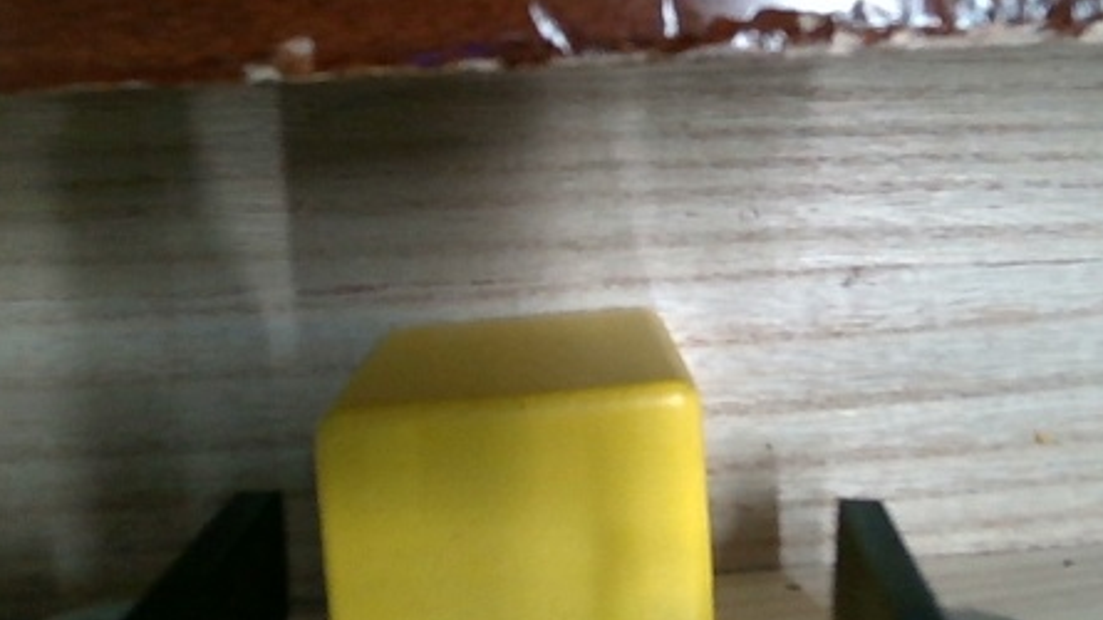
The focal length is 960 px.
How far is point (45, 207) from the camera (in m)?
0.158
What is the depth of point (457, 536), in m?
0.120
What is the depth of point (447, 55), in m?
0.080
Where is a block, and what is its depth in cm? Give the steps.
Position in the image: (514, 512)
Edge pixels: (323, 555), (708, 523)
Apparent size = sqrt((708 - 323)^2 + (555 - 523)^2) = 386 px
Physical size ≈ 4.9 cm
Depth = focal length * physical size / apparent size = 960 * 4.9 / 386 = 12.2 cm
